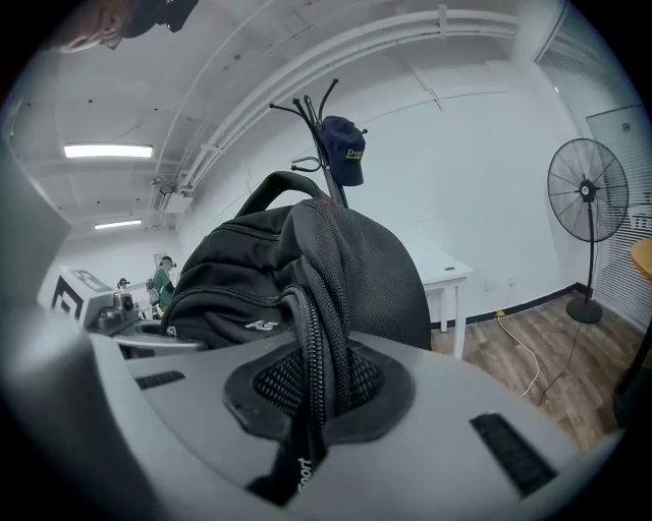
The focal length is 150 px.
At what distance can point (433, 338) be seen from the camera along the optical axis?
1.150 meters

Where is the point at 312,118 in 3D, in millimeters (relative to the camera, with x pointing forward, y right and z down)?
(492, -58, -558)

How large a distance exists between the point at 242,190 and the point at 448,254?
2.706 m

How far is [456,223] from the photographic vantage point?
3.467 ft

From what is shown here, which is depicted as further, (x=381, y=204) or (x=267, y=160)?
(x=267, y=160)

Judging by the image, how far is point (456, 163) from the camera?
3.114 ft

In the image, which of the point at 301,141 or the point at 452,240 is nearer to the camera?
the point at 452,240

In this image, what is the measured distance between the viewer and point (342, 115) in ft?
4.193

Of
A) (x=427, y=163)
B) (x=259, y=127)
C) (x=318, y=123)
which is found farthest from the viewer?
(x=259, y=127)

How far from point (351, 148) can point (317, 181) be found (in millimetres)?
1217

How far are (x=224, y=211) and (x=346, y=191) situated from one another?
7.308 feet

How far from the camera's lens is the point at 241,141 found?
6.395 feet

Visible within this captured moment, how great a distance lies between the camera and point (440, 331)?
1192 mm

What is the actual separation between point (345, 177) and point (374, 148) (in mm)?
1117

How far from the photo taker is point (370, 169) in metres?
1.295

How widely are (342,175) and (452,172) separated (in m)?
1.205

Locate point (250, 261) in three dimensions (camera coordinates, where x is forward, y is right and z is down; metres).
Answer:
(0.161, -0.085, 0.004)

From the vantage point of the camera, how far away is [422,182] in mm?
1125

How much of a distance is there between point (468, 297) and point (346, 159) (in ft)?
3.089

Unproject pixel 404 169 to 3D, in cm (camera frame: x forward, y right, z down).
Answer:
(116.3, 69.0, -77.5)

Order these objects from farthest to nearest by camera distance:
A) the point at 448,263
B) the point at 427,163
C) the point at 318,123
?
1. the point at 427,163
2. the point at 448,263
3. the point at 318,123

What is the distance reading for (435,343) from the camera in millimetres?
1087
